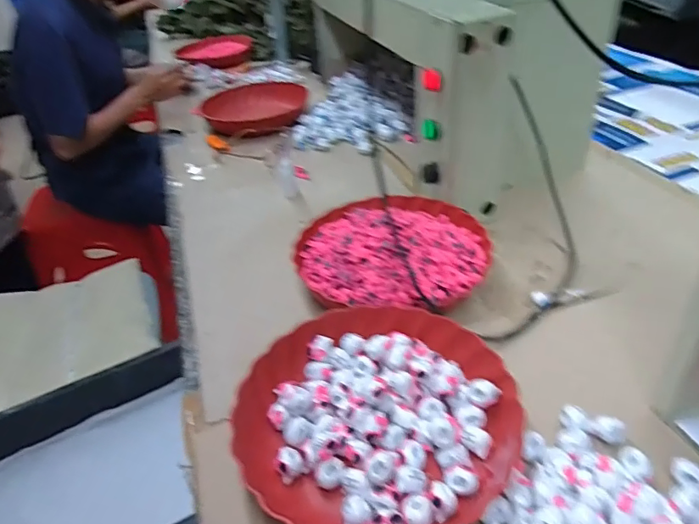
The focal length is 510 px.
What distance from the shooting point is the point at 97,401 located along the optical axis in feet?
2.683

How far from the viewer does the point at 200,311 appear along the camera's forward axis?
0.663 metres

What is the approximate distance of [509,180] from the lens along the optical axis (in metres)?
0.836

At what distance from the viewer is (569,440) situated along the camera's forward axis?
440 mm

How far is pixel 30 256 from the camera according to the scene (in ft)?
4.736

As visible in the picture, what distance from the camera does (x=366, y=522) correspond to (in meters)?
0.399

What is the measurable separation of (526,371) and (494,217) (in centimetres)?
28.4

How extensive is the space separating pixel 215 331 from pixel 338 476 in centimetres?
27.4

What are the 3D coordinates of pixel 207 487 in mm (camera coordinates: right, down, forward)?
(-123, 195, 444)

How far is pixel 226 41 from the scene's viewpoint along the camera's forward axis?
165.2 cm

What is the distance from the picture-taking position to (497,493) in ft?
1.344

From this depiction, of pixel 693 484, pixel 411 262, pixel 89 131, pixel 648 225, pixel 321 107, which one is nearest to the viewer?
pixel 693 484

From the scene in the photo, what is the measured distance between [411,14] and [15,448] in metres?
0.845

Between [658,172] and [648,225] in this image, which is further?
[658,172]

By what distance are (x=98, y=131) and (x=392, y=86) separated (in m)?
0.759

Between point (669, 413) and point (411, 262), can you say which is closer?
point (669, 413)

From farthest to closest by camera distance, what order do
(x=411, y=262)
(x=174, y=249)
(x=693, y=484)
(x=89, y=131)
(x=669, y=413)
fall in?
(x=89, y=131) → (x=174, y=249) → (x=411, y=262) → (x=669, y=413) → (x=693, y=484)

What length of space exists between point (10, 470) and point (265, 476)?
0.568m

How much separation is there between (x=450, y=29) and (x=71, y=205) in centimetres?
134.6

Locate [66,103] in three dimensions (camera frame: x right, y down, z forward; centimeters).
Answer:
(-66.6, -37.2, 121.1)

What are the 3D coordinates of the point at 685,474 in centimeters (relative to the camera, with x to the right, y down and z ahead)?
(26.5, 16.8, 40.7)

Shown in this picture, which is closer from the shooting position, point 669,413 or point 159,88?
point 669,413

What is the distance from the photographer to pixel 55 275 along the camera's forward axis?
1.588 meters
